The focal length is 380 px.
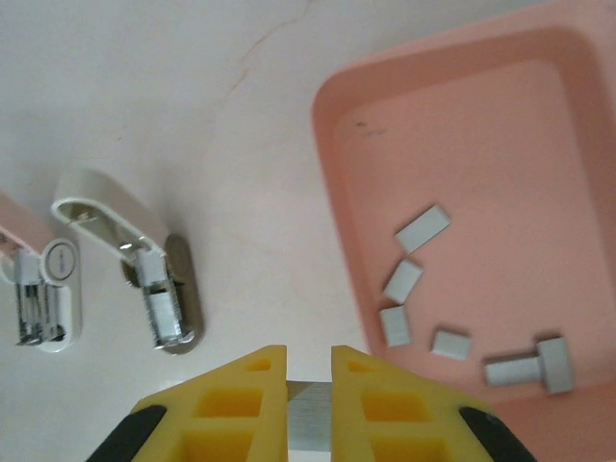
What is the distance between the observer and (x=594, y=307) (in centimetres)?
18.5

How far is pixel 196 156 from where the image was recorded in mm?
210

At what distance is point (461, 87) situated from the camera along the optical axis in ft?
0.619

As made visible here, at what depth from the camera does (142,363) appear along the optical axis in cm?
21.8

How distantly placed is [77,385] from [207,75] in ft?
0.645

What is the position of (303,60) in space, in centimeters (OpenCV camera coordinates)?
(-0.1, -9.1, 20.1)

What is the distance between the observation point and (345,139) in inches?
7.80

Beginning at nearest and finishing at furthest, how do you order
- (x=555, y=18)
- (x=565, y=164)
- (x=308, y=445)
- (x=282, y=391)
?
(x=282, y=391) → (x=308, y=445) → (x=555, y=18) → (x=565, y=164)

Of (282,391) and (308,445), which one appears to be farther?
(308,445)

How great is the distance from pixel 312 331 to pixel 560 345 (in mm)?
124

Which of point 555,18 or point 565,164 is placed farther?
point 565,164

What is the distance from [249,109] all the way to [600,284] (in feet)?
0.655

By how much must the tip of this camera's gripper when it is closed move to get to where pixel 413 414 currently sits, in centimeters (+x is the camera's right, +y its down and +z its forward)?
(1.9, 0.1, -2.3)

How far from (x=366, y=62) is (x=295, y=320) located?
0.132m

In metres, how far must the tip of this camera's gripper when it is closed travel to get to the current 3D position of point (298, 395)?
0.009

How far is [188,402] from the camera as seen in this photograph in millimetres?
65

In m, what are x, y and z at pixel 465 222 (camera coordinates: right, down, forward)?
(0.081, -0.004, 0.192)

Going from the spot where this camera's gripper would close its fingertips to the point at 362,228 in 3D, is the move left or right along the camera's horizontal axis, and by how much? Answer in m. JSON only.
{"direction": "right", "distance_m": 0.028}

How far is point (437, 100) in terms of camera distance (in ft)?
0.626

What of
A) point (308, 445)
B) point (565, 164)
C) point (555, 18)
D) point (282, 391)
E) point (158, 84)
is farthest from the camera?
point (158, 84)

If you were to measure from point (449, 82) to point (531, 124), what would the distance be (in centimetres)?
4.6

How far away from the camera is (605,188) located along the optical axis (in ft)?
0.573

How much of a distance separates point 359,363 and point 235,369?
0.087 feet

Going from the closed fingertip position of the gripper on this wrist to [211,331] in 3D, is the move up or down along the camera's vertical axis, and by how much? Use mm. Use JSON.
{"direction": "down", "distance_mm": 23}

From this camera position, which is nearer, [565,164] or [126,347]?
[565,164]

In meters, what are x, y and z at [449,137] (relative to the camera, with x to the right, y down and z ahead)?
(0.073, -0.048, 0.191)

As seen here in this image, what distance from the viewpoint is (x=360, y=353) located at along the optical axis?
8.6 cm
